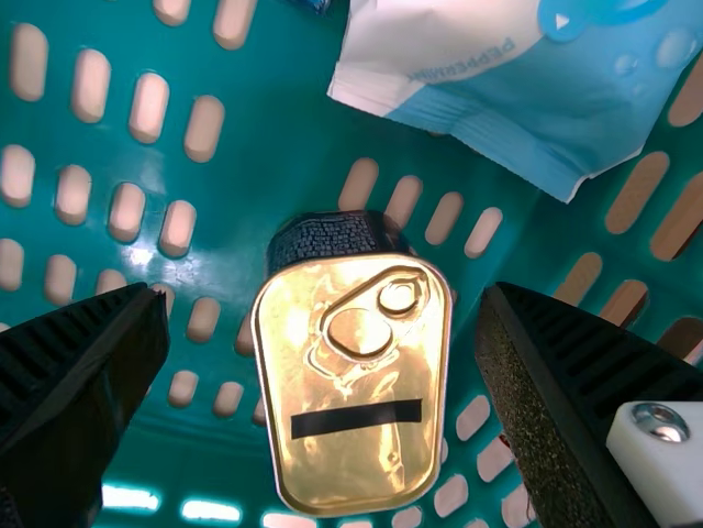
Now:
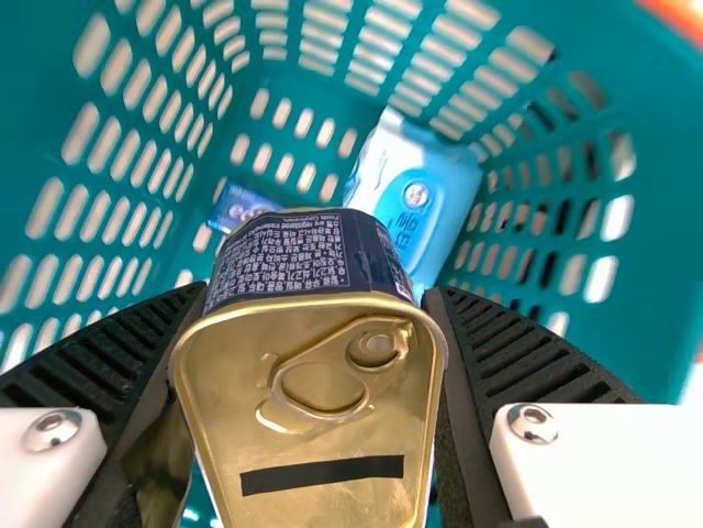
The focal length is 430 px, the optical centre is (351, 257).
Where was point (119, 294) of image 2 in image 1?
out of view
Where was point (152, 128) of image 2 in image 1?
out of view
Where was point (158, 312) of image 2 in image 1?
on the gripper
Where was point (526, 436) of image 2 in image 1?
on the gripper
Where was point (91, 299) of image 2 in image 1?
out of view
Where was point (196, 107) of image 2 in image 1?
out of view
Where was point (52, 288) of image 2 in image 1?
out of view
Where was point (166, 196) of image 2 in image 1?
out of view
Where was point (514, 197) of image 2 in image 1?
out of view
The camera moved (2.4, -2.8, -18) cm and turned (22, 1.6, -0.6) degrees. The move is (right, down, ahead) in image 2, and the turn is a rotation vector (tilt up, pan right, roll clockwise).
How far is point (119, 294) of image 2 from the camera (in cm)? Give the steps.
In image 1: out of view, so can't triangulate
Depth by eye ≈ 26.4 cm
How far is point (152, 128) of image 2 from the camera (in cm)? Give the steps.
In image 1: out of view, so can't triangulate
Depth by eye ≈ 22.2 cm
